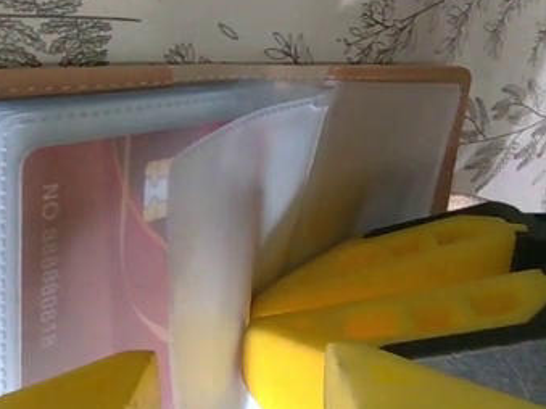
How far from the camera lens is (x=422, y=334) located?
0.384 ft

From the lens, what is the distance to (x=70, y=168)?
0.097 metres

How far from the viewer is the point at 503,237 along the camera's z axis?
5.70 inches

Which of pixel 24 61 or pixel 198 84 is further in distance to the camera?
pixel 198 84

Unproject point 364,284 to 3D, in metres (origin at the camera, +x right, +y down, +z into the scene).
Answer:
(0.020, 0.017, 0.144)

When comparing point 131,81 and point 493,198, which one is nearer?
point 131,81

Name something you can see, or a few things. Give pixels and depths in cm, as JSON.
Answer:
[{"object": "red credit card", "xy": [97, 245], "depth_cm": 10.6}]

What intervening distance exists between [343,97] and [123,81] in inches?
2.24

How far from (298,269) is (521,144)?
4.84 inches

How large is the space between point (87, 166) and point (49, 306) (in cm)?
2.4

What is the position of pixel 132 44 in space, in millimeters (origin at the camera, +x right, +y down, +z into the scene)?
(-26, -29, 111)

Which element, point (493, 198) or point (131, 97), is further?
point (493, 198)

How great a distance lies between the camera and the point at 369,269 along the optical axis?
0.483ft

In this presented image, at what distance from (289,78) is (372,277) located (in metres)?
0.048

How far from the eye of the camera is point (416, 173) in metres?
0.178

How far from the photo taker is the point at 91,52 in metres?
0.106

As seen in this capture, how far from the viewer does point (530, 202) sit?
25.6cm

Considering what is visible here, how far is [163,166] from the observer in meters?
0.113
